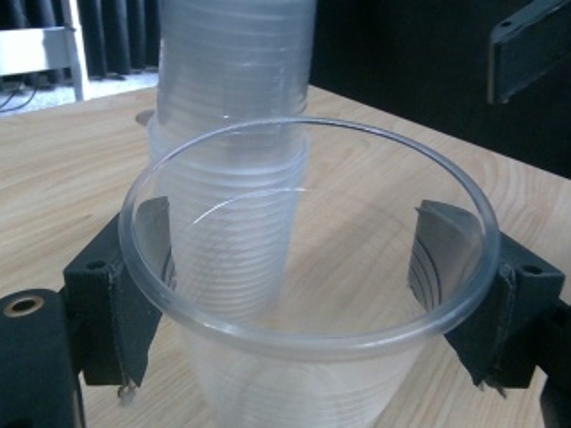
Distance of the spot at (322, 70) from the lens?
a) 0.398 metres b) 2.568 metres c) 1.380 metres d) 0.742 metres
c) 1.380 metres
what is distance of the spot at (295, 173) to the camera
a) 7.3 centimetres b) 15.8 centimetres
b) 15.8 centimetres
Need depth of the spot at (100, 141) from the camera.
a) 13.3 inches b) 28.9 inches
a) 13.3 inches
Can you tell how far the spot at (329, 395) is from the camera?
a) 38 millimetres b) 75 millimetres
b) 75 millimetres
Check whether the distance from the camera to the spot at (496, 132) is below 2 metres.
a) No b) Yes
b) Yes
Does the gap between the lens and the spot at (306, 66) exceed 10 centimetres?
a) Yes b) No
a) Yes
